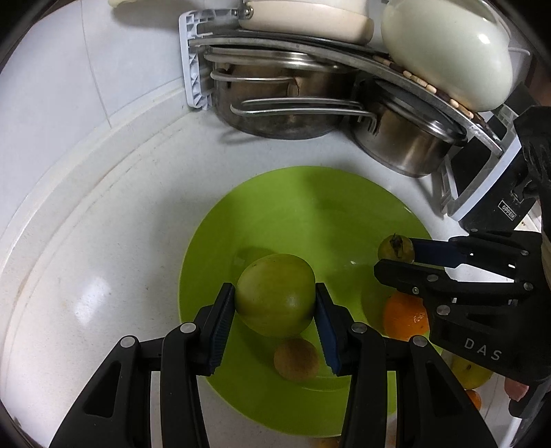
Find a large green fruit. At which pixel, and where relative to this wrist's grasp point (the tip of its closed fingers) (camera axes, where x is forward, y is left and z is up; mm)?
(276, 299), offset (-32, -2, 3)

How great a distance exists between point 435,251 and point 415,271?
0.129 ft

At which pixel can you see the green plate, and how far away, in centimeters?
(282, 214), 17.9 centimeters

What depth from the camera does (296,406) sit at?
0.322ft

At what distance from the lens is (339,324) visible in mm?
80

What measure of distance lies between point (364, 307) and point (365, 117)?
0.22 meters

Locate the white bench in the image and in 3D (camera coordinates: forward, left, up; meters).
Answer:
[103,258], at (0.151, 0.159, -0.024)

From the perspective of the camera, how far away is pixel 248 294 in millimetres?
103

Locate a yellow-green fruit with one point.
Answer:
(470,374)

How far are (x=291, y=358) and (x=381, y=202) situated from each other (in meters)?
0.16

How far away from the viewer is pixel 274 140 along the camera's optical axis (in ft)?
0.82

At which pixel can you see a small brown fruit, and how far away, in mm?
[296, 358], 104 mm

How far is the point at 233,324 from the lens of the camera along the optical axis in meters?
0.13

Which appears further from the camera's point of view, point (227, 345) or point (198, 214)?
point (198, 214)

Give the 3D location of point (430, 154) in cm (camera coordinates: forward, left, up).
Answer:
(20.2, -20.2, 10.2)

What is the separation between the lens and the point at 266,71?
16.2 cm

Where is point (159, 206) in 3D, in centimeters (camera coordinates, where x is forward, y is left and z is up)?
(18.4, 11.1, 2.6)

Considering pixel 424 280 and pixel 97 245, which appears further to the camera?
pixel 97 245

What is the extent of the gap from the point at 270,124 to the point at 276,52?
0.304 ft

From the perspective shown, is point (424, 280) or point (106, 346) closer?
point (424, 280)

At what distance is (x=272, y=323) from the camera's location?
0.10 metres

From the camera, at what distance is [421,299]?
0.11 meters
